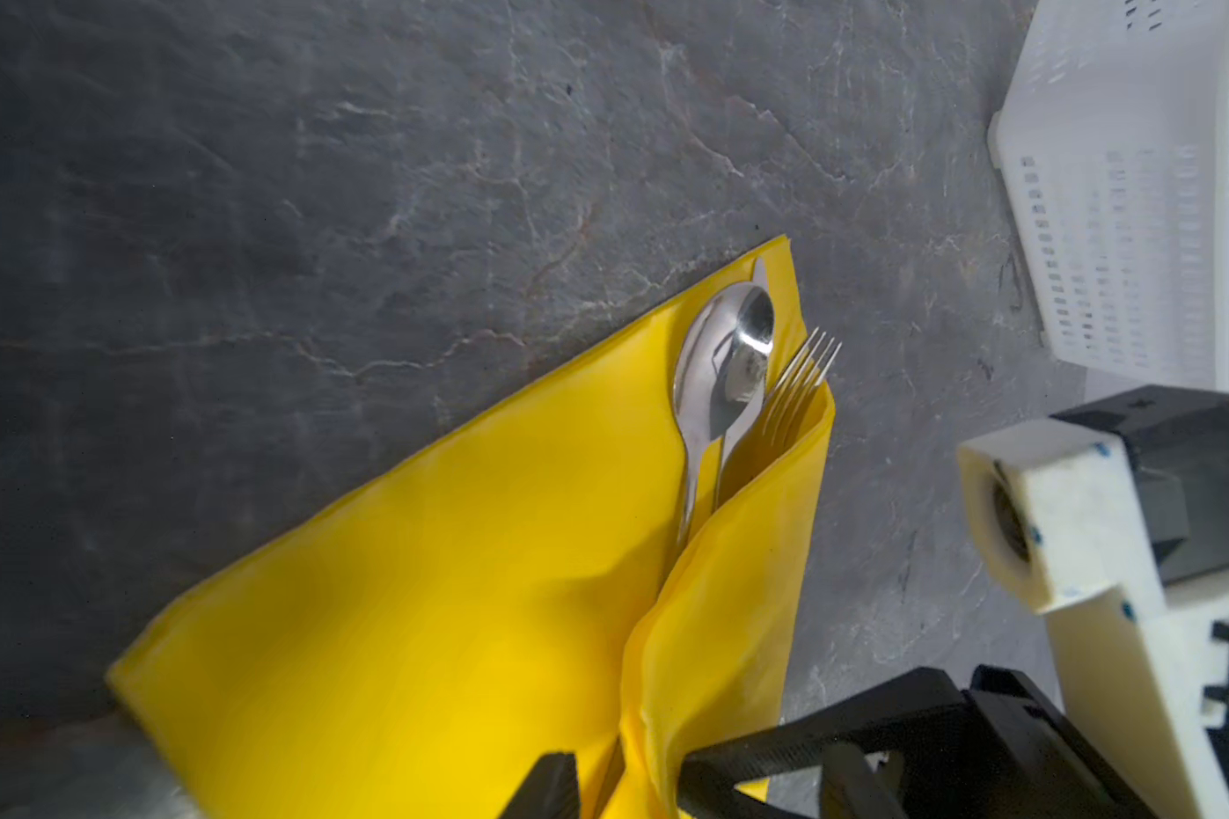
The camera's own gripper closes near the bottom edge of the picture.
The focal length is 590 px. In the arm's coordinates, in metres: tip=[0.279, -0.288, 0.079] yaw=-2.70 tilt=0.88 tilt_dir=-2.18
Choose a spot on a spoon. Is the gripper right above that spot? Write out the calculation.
Spoon: pixel (725, 359)
Spot straight below the gripper: (486, 673)
Gap right in the picture ≈ 0.073 m
Gap up in the picture ≈ 0.070 m
Picture right, in the arm's axes = (cos(yaw), sin(yaw)) = (cos(-2.70), sin(-2.70)) = (-0.904, -0.427)
Picture up, in the arm's axes = (-sin(yaw), cos(yaw)) = (0.427, -0.904)
Move = gap right * picture right + gap up * picture up = 0.073 * (-0.904, -0.427) + 0.070 * (0.427, -0.904) = (-0.036, -0.094) m
New position = tip + move = (0.279, -0.288) + (-0.036, -0.094) = (0.243, -0.382) m
Distance to move = sqrt((-0.036)^2 + (-0.094)^2) = 0.101 m
Lined up (within 0.02 m)? 0.101 >= 0.02, so no
